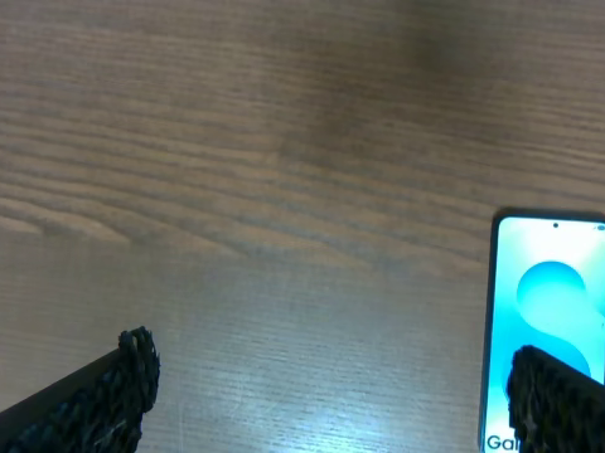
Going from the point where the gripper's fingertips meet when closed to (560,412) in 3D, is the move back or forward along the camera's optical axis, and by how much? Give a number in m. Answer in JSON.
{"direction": "back", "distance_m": 0.017}

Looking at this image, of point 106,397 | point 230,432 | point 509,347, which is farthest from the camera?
point 230,432

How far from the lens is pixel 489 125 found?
0.260m

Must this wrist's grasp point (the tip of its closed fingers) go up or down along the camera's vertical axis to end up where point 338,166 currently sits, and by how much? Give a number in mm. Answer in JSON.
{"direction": "up", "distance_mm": 73}

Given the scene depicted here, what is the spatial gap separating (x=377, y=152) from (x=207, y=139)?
113 mm

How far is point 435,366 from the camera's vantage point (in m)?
0.260

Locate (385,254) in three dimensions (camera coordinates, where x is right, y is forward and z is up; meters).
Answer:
(0.054, 0.265, -0.018)

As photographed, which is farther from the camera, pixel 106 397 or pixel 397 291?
pixel 397 291

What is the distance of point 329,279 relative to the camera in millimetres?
268

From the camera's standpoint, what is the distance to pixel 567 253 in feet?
0.805

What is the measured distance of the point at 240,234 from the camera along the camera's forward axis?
27.4 cm

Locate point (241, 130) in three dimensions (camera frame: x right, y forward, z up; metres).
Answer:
(-0.040, 0.275, 0.064)

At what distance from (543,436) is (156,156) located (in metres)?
0.262

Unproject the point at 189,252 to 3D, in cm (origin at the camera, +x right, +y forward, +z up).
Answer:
(-7.4, 27.6, -1.7)

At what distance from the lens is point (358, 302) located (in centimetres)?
26.6

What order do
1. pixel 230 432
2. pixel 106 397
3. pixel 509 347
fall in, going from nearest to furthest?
pixel 106 397 → pixel 509 347 → pixel 230 432

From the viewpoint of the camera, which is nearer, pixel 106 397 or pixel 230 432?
pixel 106 397

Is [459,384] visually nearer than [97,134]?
Yes

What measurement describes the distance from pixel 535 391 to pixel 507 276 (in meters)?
0.181

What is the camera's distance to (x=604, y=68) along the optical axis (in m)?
0.254

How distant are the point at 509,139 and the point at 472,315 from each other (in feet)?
0.387

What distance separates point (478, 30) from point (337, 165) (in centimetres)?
13.0

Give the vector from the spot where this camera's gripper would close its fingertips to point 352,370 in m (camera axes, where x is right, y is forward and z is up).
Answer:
(0.027, 0.170, -0.060)

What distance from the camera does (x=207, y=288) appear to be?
0.275 m

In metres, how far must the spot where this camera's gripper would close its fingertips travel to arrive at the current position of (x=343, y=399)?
0.189

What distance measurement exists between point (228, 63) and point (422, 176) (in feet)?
0.490

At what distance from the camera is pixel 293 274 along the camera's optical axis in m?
0.270
